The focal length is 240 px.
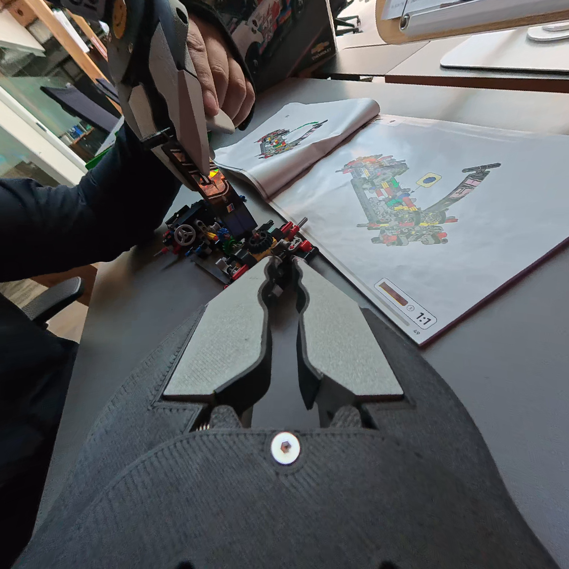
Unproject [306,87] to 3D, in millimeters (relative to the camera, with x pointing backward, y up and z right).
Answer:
(-515, 424, 48)

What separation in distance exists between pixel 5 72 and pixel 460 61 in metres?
6.732

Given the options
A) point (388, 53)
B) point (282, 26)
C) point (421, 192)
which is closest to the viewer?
point (421, 192)

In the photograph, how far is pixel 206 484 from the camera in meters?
0.045

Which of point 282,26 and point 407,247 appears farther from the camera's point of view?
point 282,26

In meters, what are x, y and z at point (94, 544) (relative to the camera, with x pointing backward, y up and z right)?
(-0.038, -0.041, -0.030)

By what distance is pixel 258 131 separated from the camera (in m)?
0.483

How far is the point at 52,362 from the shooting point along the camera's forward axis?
314mm

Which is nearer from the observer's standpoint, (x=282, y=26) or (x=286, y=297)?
(x=286, y=297)

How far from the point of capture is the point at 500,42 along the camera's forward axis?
0.289 m

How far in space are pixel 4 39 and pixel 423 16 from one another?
6.817m

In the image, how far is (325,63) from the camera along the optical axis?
56.3 centimetres

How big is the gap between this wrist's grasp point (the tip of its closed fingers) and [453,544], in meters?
0.130

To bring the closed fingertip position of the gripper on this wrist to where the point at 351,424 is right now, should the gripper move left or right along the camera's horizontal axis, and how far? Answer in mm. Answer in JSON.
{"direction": "right", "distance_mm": 16}

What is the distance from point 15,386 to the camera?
26.5 centimetres

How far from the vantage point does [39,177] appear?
3.523 m

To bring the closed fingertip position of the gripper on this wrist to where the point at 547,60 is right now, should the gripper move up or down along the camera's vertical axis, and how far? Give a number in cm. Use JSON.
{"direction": "up", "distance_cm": 20.7}

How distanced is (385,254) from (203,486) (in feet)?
0.603

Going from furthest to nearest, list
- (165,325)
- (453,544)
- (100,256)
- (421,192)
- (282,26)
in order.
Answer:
(282,26) > (100,256) > (165,325) > (421,192) > (453,544)

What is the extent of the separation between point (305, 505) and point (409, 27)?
399 millimetres

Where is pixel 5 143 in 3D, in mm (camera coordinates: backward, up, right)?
(-3169, 1871, -3708)

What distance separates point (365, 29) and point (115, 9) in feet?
11.326

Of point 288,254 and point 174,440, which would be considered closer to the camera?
point 174,440

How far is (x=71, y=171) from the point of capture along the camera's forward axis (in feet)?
12.467

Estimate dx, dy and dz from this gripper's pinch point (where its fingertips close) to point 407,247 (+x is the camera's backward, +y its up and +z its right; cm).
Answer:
(-3.2, 1.5, 9.5)

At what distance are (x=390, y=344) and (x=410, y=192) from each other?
7.37 inches

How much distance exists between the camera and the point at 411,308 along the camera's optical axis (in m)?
0.158
